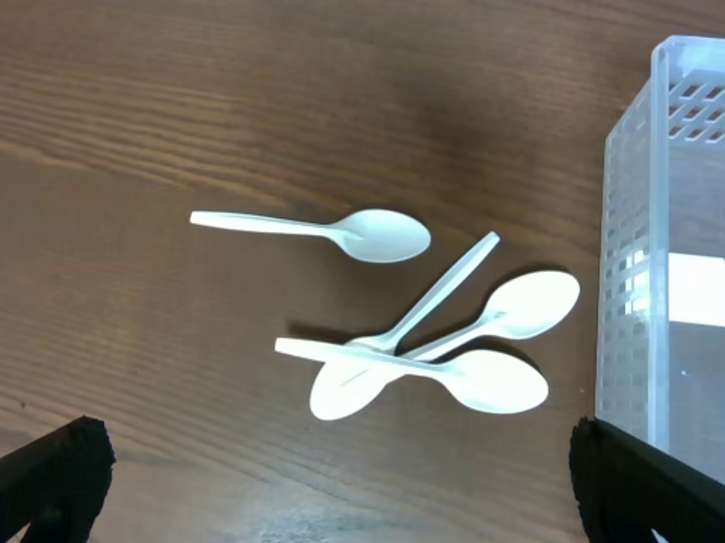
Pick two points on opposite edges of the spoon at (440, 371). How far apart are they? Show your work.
True span ~ 17.3 cm
Edge pixels: (277, 339), (547, 393)
Span in the image = sqrt((547 - 277)**2 + (393 - 339)**2) = 275 px
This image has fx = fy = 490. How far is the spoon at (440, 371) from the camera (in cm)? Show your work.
Distance = focal length * true span / span in the image = 490 * 17.3 / 275 = 30.8 cm
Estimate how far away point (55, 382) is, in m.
0.331
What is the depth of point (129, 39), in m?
0.392
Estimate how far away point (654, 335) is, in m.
0.233
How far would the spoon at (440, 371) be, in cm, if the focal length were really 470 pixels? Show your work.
Distance = focal length * true span / span in the image = 470 * 17.3 / 275 = 29.6 cm
